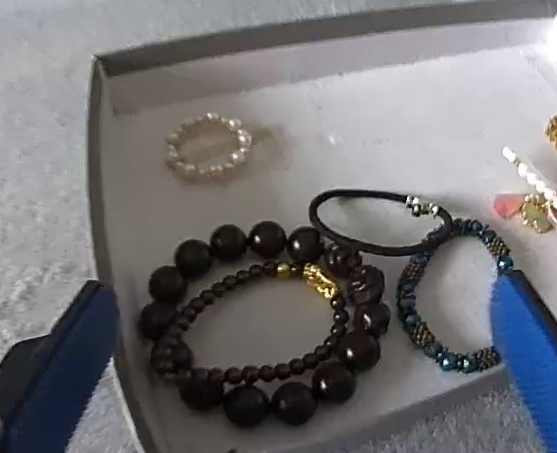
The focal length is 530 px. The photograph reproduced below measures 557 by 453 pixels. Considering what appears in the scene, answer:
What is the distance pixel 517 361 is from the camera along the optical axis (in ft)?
0.320

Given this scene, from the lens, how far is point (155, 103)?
25.4 cm

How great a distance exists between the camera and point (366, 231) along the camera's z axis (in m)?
0.214

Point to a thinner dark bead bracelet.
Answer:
[213,368]

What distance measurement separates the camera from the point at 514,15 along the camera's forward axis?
28.4cm

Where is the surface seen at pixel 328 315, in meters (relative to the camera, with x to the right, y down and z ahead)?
(0.018, 0.032, 0.190)

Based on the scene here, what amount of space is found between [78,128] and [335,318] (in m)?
0.157

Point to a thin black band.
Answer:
(358,197)

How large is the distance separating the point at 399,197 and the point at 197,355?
0.351ft

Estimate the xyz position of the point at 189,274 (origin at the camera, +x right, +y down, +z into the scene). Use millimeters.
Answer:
(-33, 18, 193)

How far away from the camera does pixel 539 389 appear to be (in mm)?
86

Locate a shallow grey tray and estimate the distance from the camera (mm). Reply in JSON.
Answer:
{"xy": [123, 264], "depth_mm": 185}

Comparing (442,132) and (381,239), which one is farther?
(442,132)

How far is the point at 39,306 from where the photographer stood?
0.187 metres

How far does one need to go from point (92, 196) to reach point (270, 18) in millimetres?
198

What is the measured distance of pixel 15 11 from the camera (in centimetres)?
31.7

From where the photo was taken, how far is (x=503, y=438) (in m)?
0.160

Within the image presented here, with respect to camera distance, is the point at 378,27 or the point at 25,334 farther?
the point at 378,27

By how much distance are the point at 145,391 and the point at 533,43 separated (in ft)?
0.992

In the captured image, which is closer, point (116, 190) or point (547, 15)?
point (116, 190)
